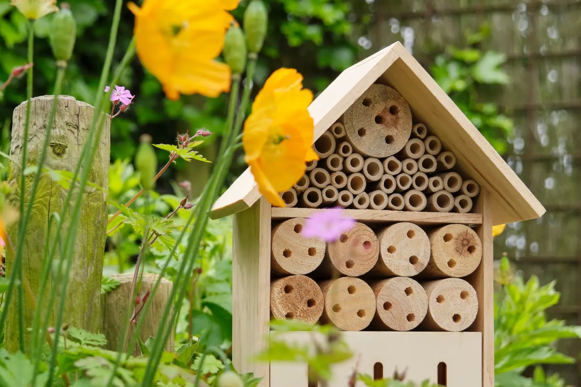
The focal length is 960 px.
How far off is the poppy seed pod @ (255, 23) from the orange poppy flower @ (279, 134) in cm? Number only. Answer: 5.4
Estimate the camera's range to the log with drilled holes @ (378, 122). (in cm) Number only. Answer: 70.0
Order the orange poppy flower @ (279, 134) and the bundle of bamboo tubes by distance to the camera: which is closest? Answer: orange poppy flower
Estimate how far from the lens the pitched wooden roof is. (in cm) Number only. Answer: 69.9
